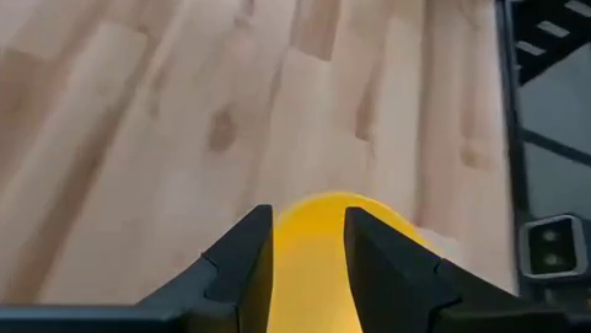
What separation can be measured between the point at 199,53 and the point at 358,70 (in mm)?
141

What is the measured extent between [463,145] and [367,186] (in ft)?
0.38

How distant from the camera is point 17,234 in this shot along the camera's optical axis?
0.22m

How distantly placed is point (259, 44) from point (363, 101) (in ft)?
0.33

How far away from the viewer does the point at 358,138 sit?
1.075ft

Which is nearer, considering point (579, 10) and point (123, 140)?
point (123, 140)

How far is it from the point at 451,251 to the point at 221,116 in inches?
8.11

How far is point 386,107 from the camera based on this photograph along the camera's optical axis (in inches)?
13.86

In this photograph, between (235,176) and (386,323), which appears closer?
(386,323)

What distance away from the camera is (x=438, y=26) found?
424 millimetres

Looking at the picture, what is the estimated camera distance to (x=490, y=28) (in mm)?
457

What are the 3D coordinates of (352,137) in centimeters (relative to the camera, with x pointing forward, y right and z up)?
(32.6, 4.6, 2.4)

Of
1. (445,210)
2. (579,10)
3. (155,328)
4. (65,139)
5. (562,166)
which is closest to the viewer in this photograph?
(155,328)

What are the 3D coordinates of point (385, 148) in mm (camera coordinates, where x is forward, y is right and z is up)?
(334, 74, 15)

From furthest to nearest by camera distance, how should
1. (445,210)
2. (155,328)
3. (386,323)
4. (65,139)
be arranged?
(445,210), (65,139), (386,323), (155,328)

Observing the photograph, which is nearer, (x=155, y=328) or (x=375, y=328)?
(x=155, y=328)

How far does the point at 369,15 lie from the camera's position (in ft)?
1.29

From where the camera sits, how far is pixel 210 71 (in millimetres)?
303

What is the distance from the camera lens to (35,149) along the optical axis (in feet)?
0.78

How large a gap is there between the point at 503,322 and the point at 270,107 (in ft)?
0.90

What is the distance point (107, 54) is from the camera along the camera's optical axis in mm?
278

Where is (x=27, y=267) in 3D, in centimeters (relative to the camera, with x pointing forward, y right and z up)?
(21.3, -14.8, -5.6)
